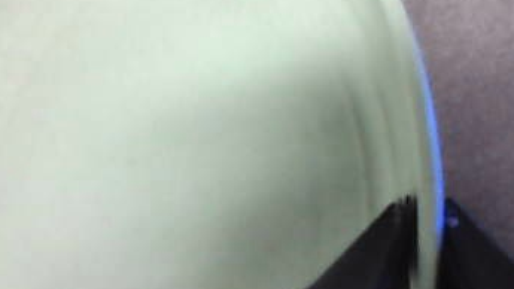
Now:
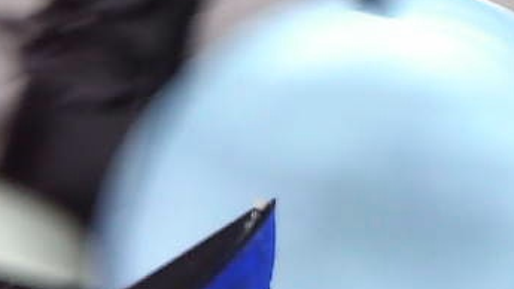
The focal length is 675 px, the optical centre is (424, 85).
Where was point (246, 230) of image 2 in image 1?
on the gripper
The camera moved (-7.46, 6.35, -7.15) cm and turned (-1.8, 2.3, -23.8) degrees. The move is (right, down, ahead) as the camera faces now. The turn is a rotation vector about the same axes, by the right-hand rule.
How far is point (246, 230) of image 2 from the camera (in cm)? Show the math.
Same point in image 1: it moves with the camera, so can't triangulate
Depth by eye ≈ 11.4 cm
